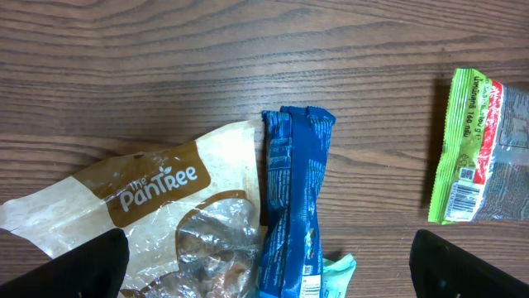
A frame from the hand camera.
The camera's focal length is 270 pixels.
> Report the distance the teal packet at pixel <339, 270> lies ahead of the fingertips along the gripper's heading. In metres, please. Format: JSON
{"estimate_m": 0.094}
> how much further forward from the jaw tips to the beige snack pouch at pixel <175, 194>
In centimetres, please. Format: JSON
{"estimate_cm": 8.2}
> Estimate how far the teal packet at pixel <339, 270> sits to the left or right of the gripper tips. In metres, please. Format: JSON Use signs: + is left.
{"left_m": -0.065}
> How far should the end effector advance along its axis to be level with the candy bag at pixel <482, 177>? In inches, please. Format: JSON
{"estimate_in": 5.4}
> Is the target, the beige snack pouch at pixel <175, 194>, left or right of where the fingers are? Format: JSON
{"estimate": "left"}
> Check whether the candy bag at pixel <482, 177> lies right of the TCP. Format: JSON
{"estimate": true}
